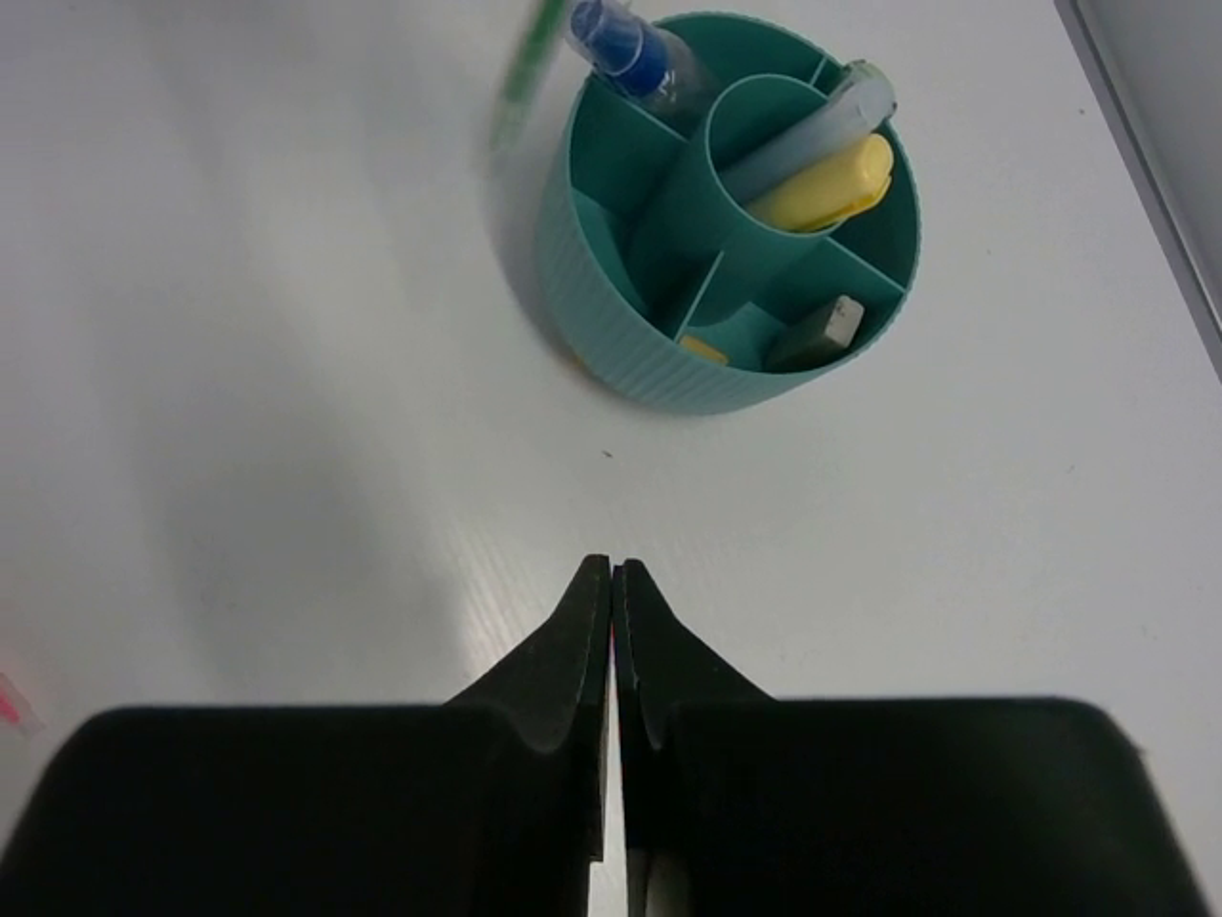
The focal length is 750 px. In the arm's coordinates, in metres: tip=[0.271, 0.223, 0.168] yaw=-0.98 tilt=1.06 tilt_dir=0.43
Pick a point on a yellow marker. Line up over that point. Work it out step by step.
Yellow marker: at (846, 182)
Going straight down, the gripper lands at: (497, 592)
Offset right in the image: about 0.096 m
Offset up in the image: about 0.133 m
Image right, in the arm's axes = (cos(yaw), sin(yaw)) = (cos(-0.98), sin(-0.98)) = (0.557, -0.830)
Image up, in the arm's axes = (-sin(yaw), cos(yaw)) = (0.830, 0.557)
Move = offset right * image right + offset up * image up = 0.096 * (0.557, -0.830) + 0.133 * (0.830, 0.557) = (0.164, -0.006) m
Goal = tip + move = (0.271, 0.223) + (0.164, -0.006) = (0.435, 0.217) m
Distance to move = sqrt(0.164^2 + (-0.006)^2) = 0.164 m
Lined up to begin with (within 0.02 m)? 0.164 >= 0.02, so no
